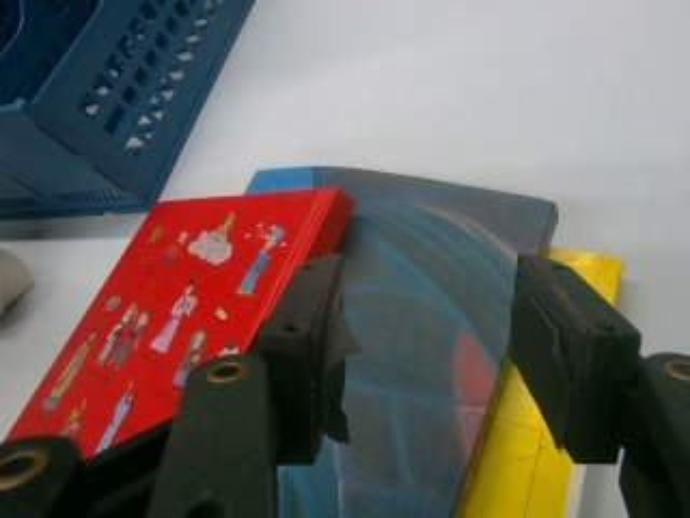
Prompt: distance the yellow book located at (535, 454) and the dark blue-grey book located at (428, 314)
(in cm) Round it.
Response: about 6 centimeters

Prompt: The point at (395, 201) from the point at (680, 333), distance? (in cm) Round it.
Response: about 12 centimeters

Prompt: What's the distance from my viewpoint to the dark blue-grey book located at (428, 314)? (in cm) Round it.
Response: about 17 centimeters

Prompt: Tell me if the point at (242, 104) is beyond 74 centimeters from the camera. True or false?
Response: false

Prompt: From where this photo was taken, how far away is the yellow book located at (535, 454)? (in cm) Round it.
Response: about 15 centimeters

